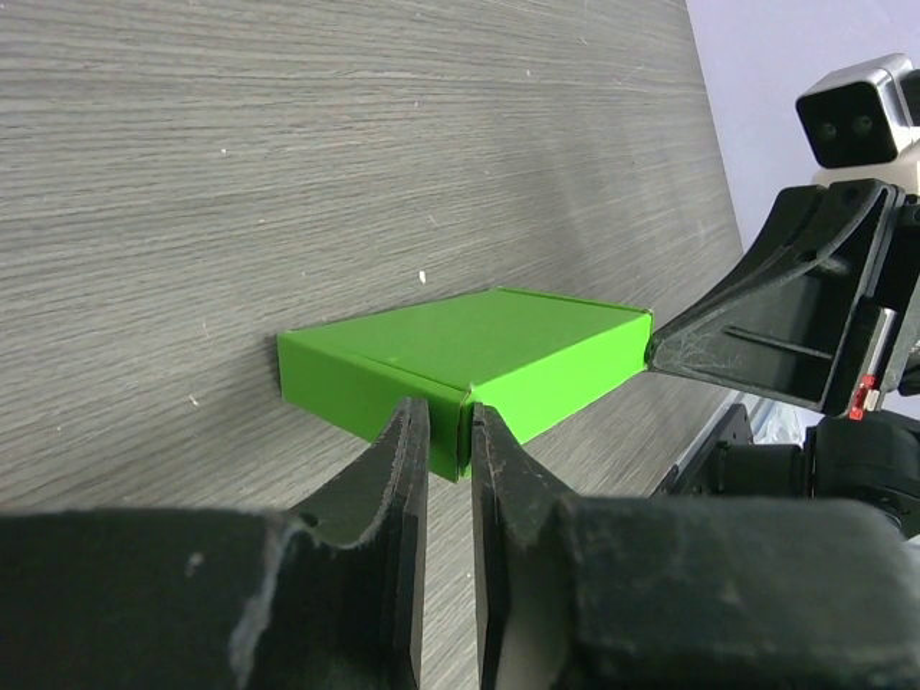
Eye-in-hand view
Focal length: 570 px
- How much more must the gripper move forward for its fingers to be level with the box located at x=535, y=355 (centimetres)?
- About 2.9 cm.
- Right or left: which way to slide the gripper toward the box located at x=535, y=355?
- Right, no doubt.
